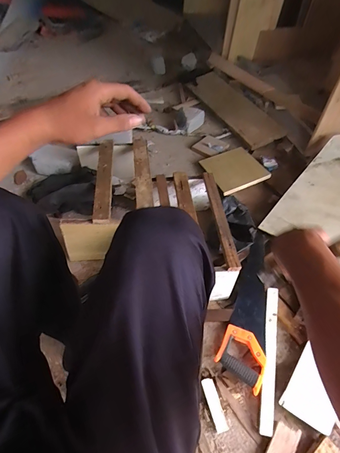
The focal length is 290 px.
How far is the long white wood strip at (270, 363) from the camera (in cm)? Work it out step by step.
Edges: (272, 288), (265, 436)
True span ≈ 37.6 cm
Apparent span = √((272 - 265)² + (436 - 288)²) = 148 px
Depth = focal length · true span / apparent span = 290 · 37.6 / 148 = 73.7 cm
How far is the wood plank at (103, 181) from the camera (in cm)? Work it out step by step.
Edges: (108, 141), (100, 223)
True span ≈ 25.8 cm
Apparent span = √((108 - 100)² + (223 - 141)²) = 82 px
Depth = focal length · true span / apparent span = 290 · 25.8 / 82 = 91.2 cm
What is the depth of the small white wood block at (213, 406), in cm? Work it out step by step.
Edges: (205, 378), (223, 432)
True span ≈ 13.7 cm
Apparent span = √((223 - 205)² + (432 - 378)²) = 57 px
Depth = focal length · true span / apparent span = 290 · 13.7 / 57 = 69.7 cm
